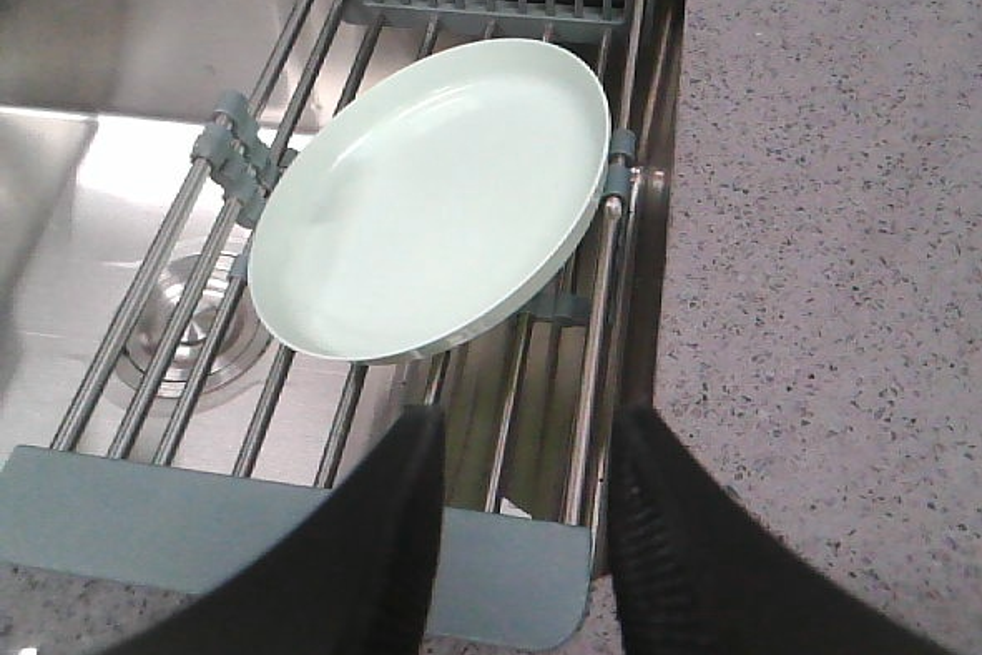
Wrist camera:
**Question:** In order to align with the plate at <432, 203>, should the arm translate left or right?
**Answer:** left

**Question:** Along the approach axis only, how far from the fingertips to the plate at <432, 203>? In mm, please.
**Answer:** 264 millimetres

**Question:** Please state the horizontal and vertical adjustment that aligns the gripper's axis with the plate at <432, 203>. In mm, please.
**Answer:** 42 millimetres left / 44 millimetres down

